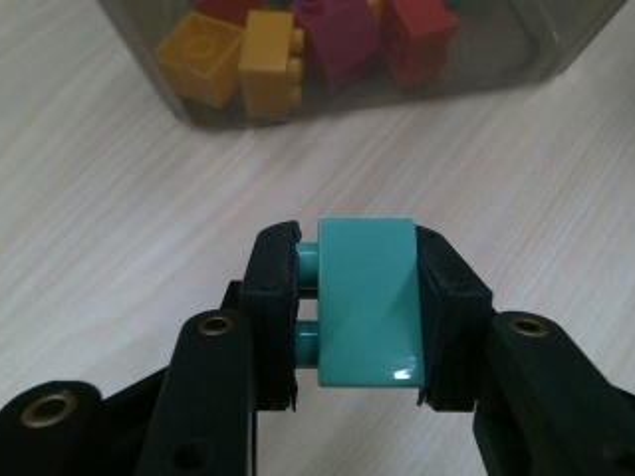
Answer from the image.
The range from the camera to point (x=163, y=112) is 21cm.
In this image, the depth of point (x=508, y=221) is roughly 18cm.
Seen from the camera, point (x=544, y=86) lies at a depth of 21cm.
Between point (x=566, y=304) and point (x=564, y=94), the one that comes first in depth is point (x=566, y=304).
